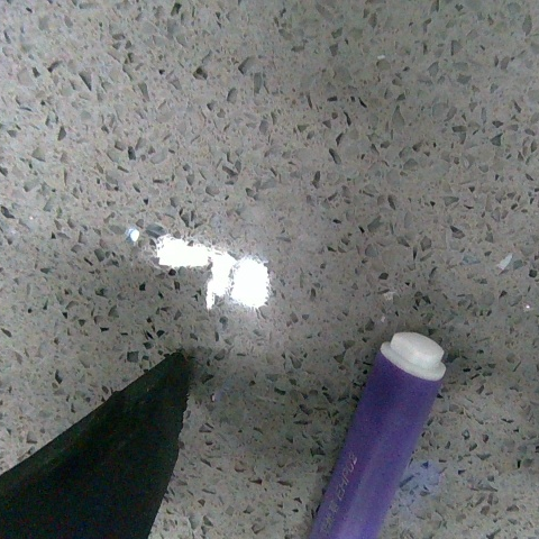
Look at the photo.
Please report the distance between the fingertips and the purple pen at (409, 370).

0.012 m

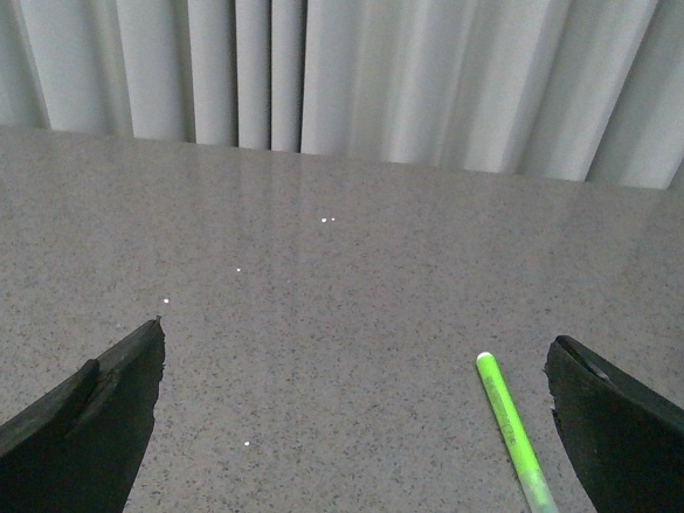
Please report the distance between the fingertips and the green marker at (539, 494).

0.260 m

